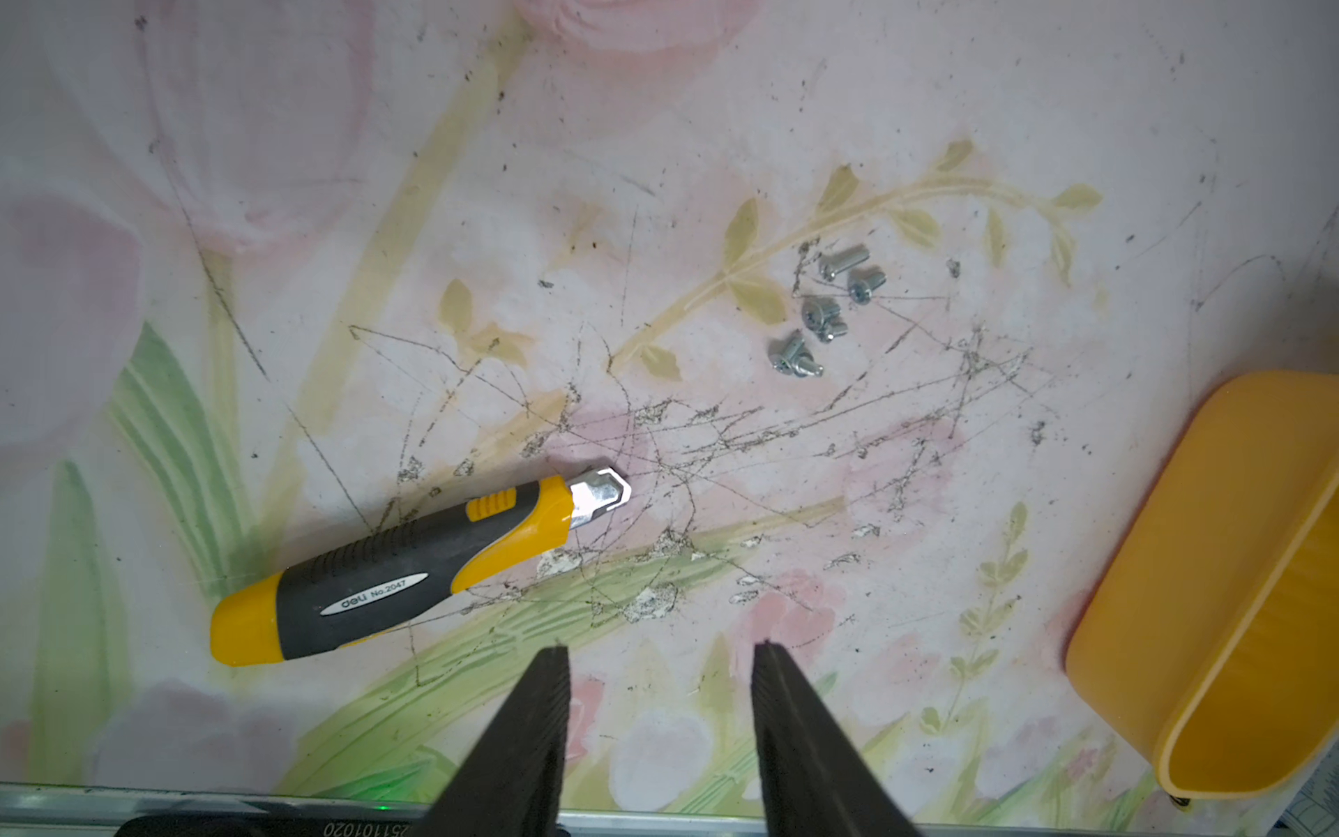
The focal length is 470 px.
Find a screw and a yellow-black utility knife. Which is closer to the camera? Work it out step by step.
Screw: at (834, 263), depth ≈ 20.5 cm
Yellow-black utility knife: at (374, 582), depth ≈ 17.5 cm
Comparison: 17.5 < 20.5
Closer to the camera: yellow-black utility knife
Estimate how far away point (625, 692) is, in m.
0.244
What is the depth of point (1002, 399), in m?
0.249
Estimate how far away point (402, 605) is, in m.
0.181
